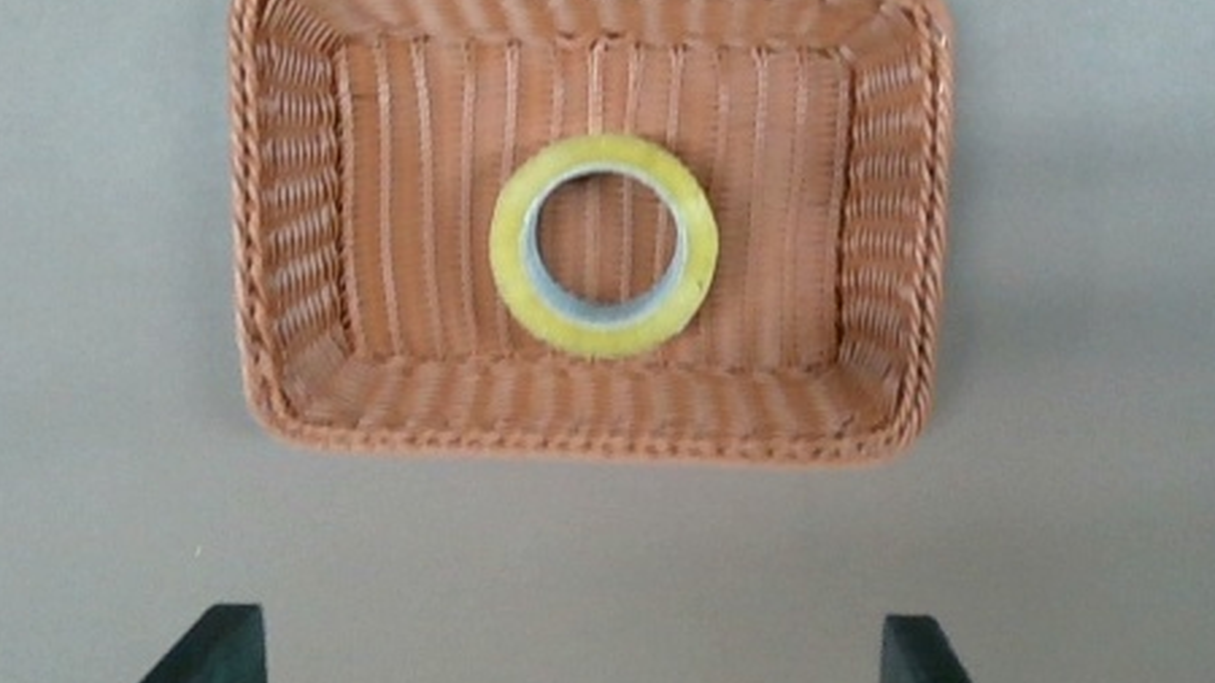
1. How wide is the tape located at column 595, row 330, for grasping purposes?
A: 20 cm B: 12 cm
B: 12 cm
2. Estimate the real-world distance between the tape located at column 595, row 330 and the brown woven basket located at column 403, row 76.
A: 17 cm B: 29 cm
A: 17 cm
3. what depth is the brown woven basket located at column 403, row 76 at
A: 35 cm B: 56 cm
B: 56 cm
4. What's the camera depth reading for the tape located at column 595, row 330?
A: 55 cm B: 96 cm
A: 55 cm
